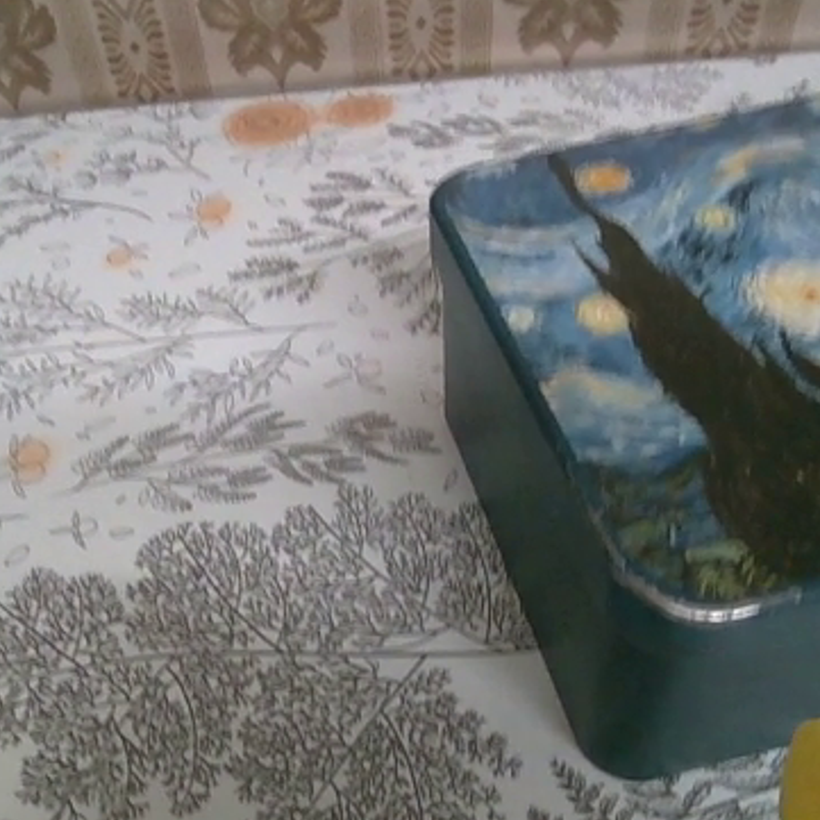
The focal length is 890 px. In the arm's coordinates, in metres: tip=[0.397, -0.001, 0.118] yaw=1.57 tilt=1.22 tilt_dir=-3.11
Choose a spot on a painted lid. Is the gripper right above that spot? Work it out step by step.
Painted lid: pixel (771, 314)
Where the gripper would land: below the image
Offset right in the image ~ 0.082 m
Offset up in the image ~ 0.096 m
Image right, in the arm's axes = (cos(yaw), sin(yaw)) = (cos(1.57), sin(1.57)) = (0.001, 1.000)
Image up, in the arm's axes = (-sin(yaw), cos(yaw)) = (-1.000, 0.001)
Move = offset right * image right + offset up * image up = 0.082 * (0.001, 1.000) + 0.096 * (-1.000, 0.001) = (-0.096, 0.082) m
Target = tip + move = (0.397, -0.001) + (-0.096, 0.082) = (0.301, 0.081) m
Length of the move = sqrt((-0.096)**2 + 0.082**2) = 0.126 m
Lined up (within 0.02 m)? 0.126 >= 0.02, so no
